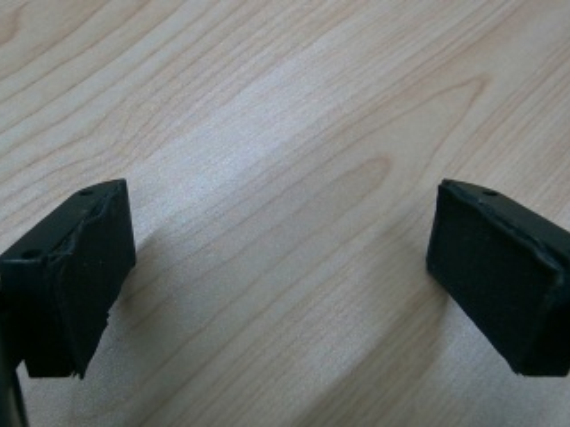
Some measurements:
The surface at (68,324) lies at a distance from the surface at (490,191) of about 9 centimetres.
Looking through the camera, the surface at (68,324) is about 6 centimetres away.
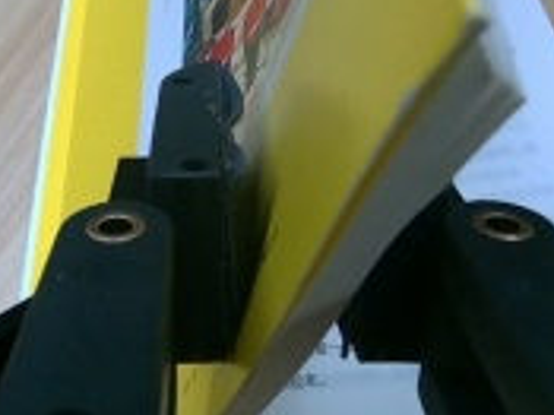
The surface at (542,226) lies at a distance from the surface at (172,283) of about 4 centimetres.
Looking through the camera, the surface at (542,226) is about 8 centimetres away.
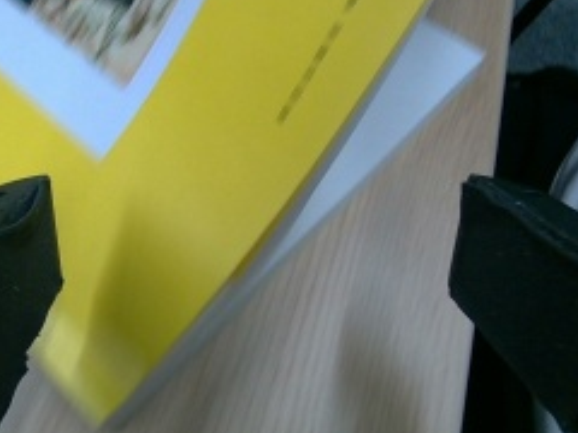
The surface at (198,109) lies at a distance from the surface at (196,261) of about 3 centimetres.
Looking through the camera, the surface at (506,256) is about 8 centimetres away.
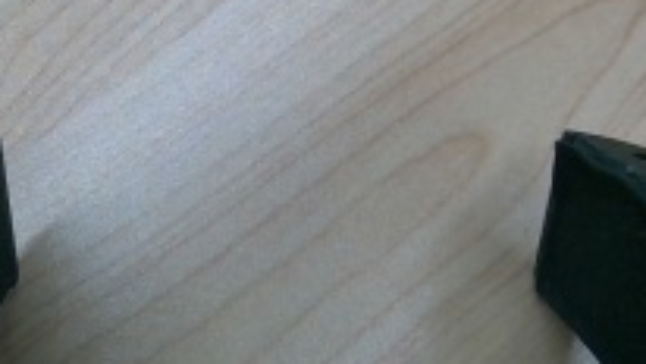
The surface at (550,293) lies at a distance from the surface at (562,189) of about 2 centimetres.
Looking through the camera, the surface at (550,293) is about 10 centimetres away.
